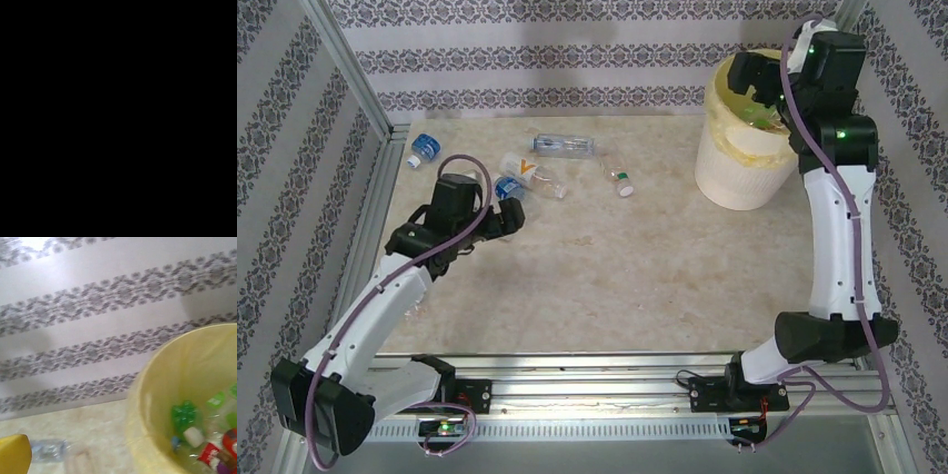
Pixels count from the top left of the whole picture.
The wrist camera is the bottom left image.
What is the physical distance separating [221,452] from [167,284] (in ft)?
1.04

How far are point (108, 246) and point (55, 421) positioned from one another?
52.7 centimetres

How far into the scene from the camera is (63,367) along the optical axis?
23.11 inches

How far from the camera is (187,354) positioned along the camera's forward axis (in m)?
0.38

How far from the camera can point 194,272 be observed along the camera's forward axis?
16.03 inches

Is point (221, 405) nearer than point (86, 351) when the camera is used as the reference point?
Yes

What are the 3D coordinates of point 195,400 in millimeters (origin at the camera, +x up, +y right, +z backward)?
(-94, 160, -449)

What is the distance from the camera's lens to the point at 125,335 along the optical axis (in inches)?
20.22

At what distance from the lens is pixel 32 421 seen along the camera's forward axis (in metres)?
0.72

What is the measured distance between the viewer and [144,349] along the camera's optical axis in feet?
1.78

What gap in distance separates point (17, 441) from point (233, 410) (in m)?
0.36

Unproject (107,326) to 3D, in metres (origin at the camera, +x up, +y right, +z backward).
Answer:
(0.065, -0.023, -0.497)

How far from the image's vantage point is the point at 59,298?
0.45 meters

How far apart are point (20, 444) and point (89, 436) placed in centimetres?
57.0

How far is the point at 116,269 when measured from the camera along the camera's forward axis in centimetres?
41.0

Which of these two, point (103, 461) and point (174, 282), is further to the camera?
point (103, 461)

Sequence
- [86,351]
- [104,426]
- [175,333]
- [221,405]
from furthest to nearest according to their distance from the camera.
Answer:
1. [104,426]
2. [86,351]
3. [175,333]
4. [221,405]
